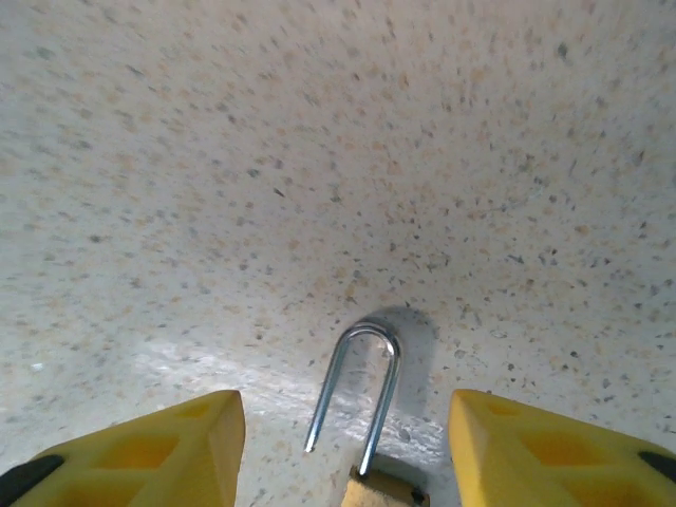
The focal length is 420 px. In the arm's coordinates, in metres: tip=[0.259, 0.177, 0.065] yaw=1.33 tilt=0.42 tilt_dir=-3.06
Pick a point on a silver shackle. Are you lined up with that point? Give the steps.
Silver shackle: at (360, 327)
Where the gripper would land: (367, 343)
Offset right in the image ≈ -0.003 m
Offset up in the image ≈ 0.007 m
Image right, in the arm's axes = (cos(yaw), sin(yaw)) = (cos(1.33), sin(1.33)) = (0.238, 0.971)
Image up, in the arm's axes = (-sin(yaw), cos(yaw)) = (-0.971, 0.238)
Move = offset right × image right + offset up × image up = -0.003 × (0.238, 0.971) + 0.007 × (-0.971, 0.238) = (-0.008, -0.001) m
New position = tip + move = (0.259, 0.177) + (-0.008, -0.001) = (0.251, 0.176) m
Distance to move = √((-0.008)² + (-0.001)²) = 0.008 m
Lined up (within 0.02 m)? 0.008 < 0.02, so yes
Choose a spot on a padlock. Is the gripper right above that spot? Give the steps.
Padlock: at (372, 488)
Where the gripper would land: (367, 343)
Offset right in the image ≈ 0.003 m
Offset up in the image ≈ -0.049 m
Image right, in the arm's axes = (cos(yaw), sin(yaw)) = (cos(1.33), sin(1.33)) = (0.238, 0.971)
Image up, in the arm's axes = (-sin(yaw), cos(yaw)) = (-0.971, 0.238)
Move = offset right × image right + offset up × image up = 0.003 × (0.238, 0.971) + (-0.049) × (-0.971, 0.238) = (0.048, -0.009) m
New position = tip + move = (0.259, 0.177) + (0.048, -0.009) = (0.307, 0.168) m
Distance to move = √(0.048² + (-0.009)²) = 0.049 m
Lined up (within 0.02 m)? 0.049 ≥ 0.02, so no
